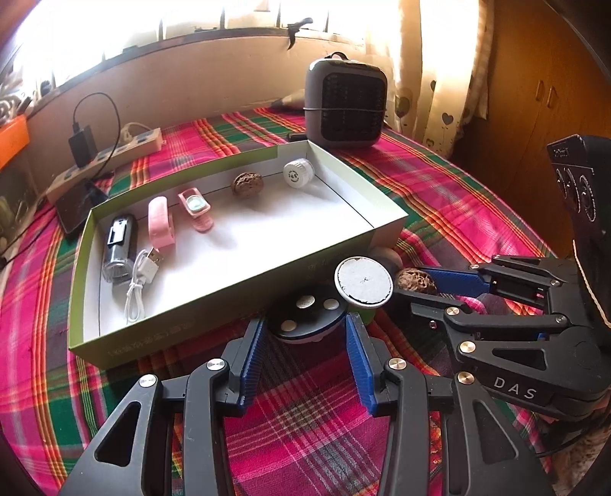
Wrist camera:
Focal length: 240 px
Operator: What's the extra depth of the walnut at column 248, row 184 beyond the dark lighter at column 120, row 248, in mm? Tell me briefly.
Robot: by 56 millimeters
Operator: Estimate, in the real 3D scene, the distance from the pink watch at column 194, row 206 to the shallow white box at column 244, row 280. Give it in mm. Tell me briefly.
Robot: It's about 98 millimeters.
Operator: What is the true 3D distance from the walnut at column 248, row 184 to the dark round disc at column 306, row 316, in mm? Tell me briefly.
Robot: About 131 millimeters apart.
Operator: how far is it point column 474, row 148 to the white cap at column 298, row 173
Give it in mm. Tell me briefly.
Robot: About 948 millimeters.
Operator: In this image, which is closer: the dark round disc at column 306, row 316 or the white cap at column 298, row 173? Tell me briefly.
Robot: The dark round disc is closer to the camera.
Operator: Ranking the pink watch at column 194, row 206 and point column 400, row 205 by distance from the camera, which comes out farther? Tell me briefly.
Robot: That's point column 400, row 205.
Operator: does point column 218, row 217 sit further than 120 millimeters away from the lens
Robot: yes
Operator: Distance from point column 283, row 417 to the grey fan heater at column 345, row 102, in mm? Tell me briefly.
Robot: 327 millimeters or so.
